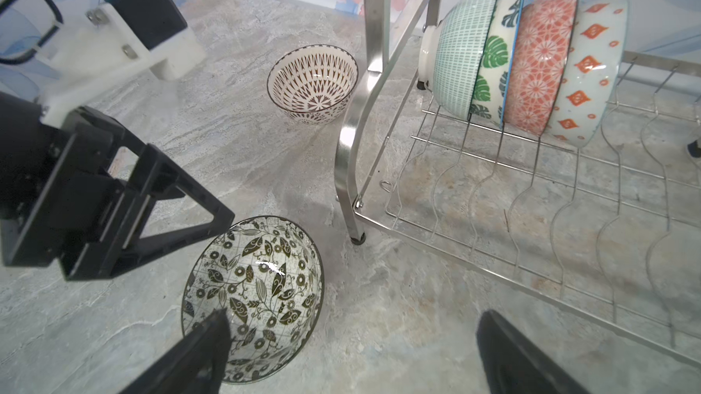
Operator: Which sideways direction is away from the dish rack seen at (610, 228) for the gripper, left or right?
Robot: left
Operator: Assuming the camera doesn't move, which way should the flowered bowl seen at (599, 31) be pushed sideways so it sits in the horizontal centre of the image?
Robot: left
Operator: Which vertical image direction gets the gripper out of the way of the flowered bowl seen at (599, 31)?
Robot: down
